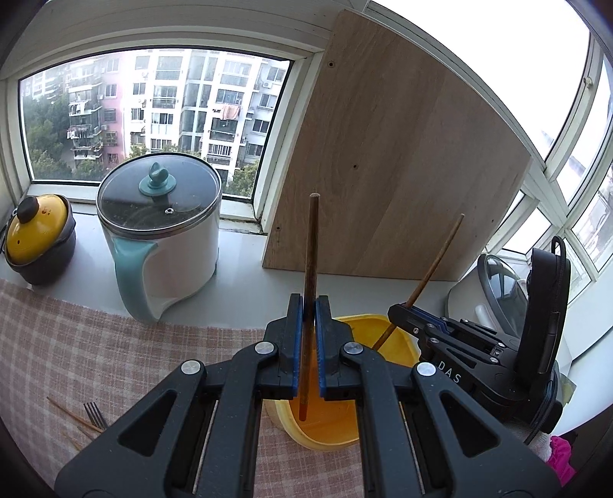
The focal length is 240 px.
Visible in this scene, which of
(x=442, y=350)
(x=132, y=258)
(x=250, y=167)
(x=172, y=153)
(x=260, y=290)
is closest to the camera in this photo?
(x=442, y=350)

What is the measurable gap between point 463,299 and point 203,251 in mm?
472

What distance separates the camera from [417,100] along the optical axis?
0.851 feet

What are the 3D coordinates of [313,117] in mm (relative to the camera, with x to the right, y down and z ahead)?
(8, -153, 262)

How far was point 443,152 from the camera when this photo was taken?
31.6 cm

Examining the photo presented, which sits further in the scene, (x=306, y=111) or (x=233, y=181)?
(x=233, y=181)

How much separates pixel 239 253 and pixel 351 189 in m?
0.219

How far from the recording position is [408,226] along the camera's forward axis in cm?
40.1

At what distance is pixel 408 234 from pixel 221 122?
394 millimetres

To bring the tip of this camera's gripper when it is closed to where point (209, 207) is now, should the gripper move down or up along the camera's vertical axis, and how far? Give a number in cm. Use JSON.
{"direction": "up", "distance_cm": 7.3}

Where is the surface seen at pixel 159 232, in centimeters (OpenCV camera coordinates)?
(-14.5, -0.9, 19.9)

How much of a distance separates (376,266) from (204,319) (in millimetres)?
329

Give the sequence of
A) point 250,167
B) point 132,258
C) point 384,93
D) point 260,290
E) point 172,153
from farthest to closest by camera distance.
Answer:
point 250,167 → point 260,290 → point 172,153 → point 384,93 → point 132,258

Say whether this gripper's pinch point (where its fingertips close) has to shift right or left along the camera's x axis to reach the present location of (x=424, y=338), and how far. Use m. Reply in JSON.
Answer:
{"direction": "right", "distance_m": 0.087}

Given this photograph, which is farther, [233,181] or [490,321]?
[233,181]

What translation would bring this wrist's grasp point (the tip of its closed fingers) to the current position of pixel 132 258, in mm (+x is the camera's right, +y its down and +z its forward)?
(-165, -20, 48)

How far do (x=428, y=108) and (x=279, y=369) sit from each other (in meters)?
0.358

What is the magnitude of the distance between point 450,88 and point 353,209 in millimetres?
254

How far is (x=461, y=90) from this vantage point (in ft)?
0.819

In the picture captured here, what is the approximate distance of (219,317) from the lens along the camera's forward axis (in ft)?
1.016

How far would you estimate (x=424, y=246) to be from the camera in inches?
17.49

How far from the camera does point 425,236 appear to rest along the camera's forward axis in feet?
1.397

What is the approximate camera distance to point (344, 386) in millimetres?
61

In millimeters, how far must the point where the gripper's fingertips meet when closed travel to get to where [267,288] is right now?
256

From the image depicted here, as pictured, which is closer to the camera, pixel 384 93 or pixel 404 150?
pixel 384 93

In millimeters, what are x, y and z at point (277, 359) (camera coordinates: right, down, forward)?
(-10, 39, 72)

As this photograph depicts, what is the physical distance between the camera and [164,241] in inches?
8.12
